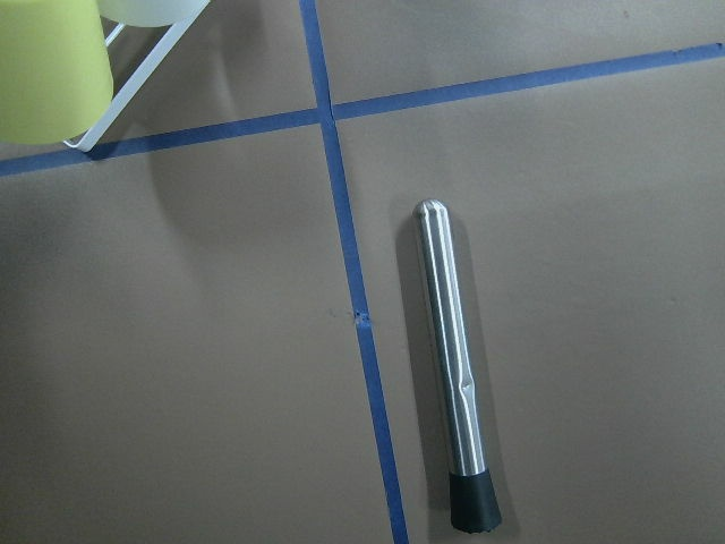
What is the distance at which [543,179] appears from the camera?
1.140 ft

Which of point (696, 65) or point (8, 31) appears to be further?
point (696, 65)

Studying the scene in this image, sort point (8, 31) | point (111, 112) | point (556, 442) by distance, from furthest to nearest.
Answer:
point (556, 442), point (111, 112), point (8, 31)

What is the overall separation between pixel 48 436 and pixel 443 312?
267 mm

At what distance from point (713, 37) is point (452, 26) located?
17.6 cm

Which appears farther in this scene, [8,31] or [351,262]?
[351,262]

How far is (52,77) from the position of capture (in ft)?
0.72

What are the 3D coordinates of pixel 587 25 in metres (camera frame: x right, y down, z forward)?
(0.148, -0.164, 0.346)

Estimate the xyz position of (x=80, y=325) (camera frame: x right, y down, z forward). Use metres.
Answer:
(-0.181, 0.033, 0.338)

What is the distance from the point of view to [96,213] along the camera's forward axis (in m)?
0.34

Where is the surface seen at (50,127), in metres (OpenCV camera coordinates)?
(-0.143, -0.067, 0.240)

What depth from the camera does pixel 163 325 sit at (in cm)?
34.0

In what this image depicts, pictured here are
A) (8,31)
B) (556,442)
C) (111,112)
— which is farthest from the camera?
(556,442)

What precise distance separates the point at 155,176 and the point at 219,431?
6.68 inches

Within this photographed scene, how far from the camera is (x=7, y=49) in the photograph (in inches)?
7.86

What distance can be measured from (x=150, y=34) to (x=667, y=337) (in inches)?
15.41

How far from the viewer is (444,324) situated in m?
0.33

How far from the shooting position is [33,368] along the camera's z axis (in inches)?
13.28

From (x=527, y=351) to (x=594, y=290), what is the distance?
0.06 m

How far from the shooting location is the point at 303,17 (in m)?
0.34

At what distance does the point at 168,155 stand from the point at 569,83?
265mm

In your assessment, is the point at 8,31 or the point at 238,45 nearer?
the point at 8,31

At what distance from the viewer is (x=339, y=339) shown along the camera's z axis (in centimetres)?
34.5
